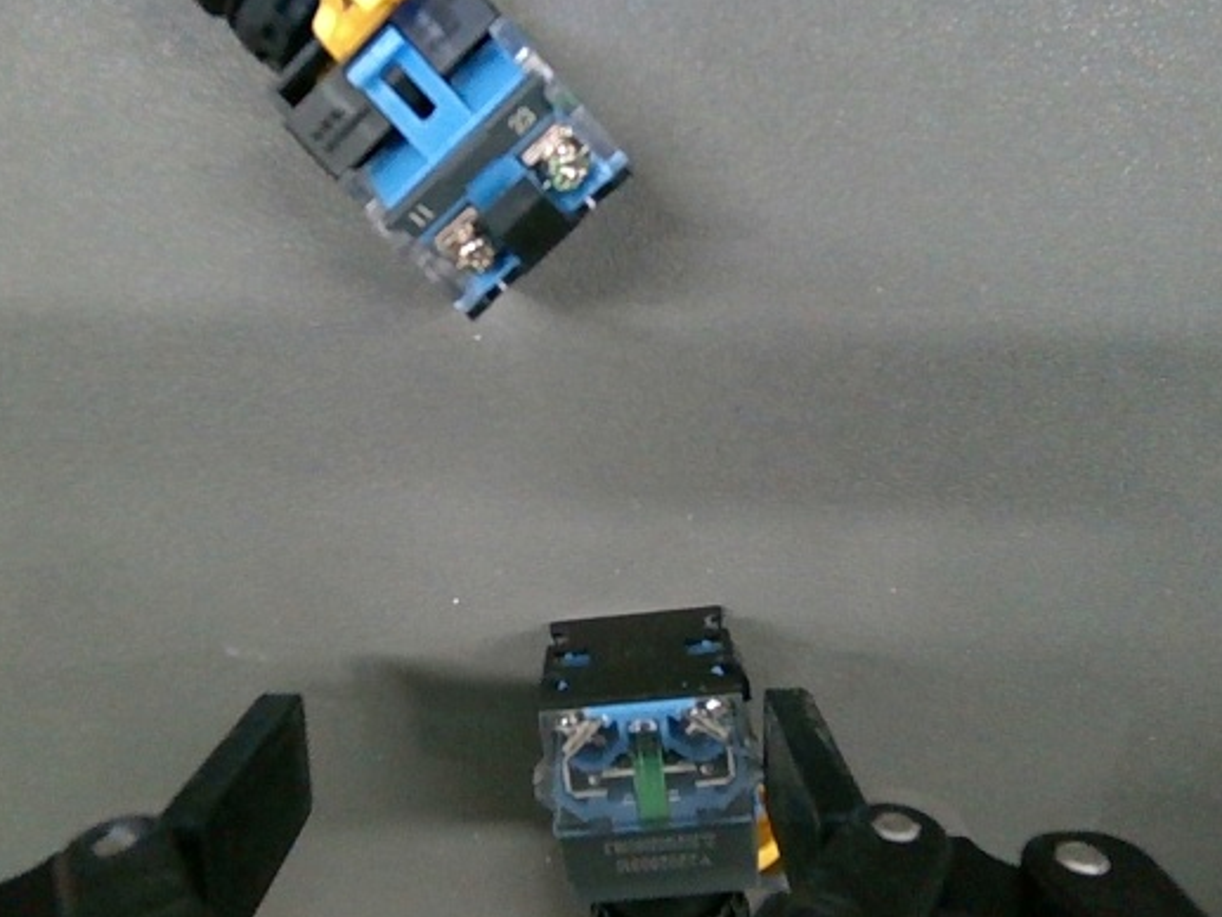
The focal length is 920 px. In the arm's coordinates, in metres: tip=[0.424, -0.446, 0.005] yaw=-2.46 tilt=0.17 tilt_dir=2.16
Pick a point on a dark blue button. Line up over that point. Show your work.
Dark blue button: at (641, 774)
Where the gripper would land: (538, 762)
Offset right in the image ~ 0.018 m
Offset up in the image ~ 0.009 m
Image right, in the arm's axes = (cos(yaw), sin(yaw)) = (cos(-2.46), sin(-2.46)) = (-0.777, -0.630)
Image up, in the arm's axes = (-sin(yaw), cos(yaw)) = (0.630, -0.777)
Move = offset right * image right + offset up * image up = 0.018 * (-0.777, -0.630) + 0.009 * (0.630, -0.777) = (-0.008, -0.018) m
New position = tip + move = (0.424, -0.446) + (-0.008, -0.018) = (0.416, -0.464) m
Distance to move = sqrt((-0.008)**2 + (-0.018)**2) = 0.01970 m
Already lined up (within 0.02 m)? 0.01970 < 0.02, so yes
